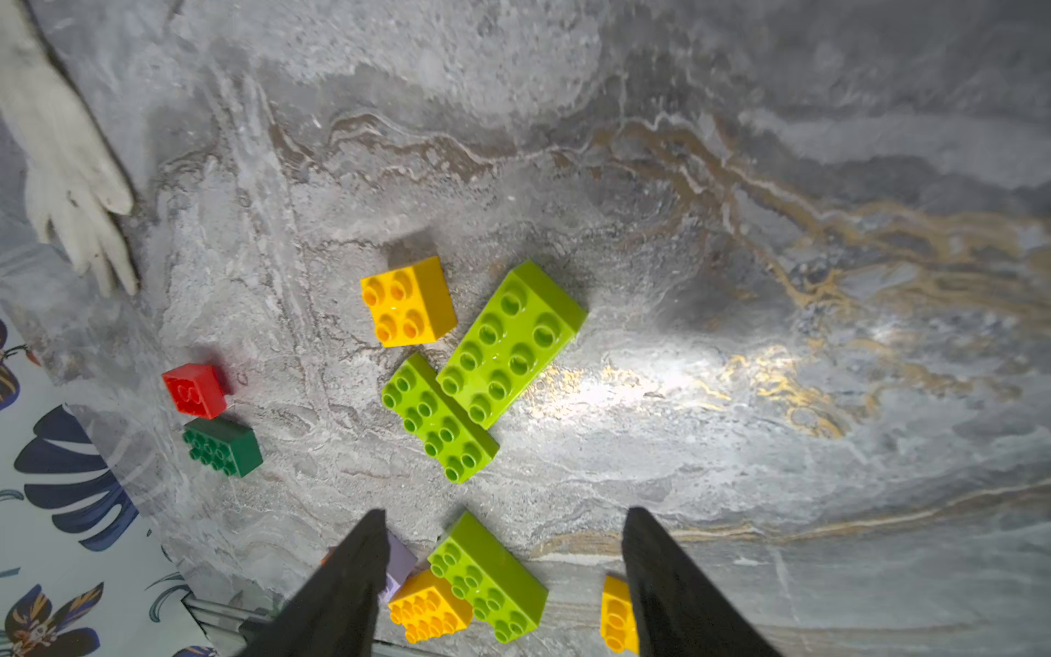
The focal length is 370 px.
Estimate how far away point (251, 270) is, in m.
0.230
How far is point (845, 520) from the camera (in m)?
0.132
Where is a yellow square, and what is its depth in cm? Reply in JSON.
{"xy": [408, 301], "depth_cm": 15.9}
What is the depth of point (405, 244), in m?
0.175
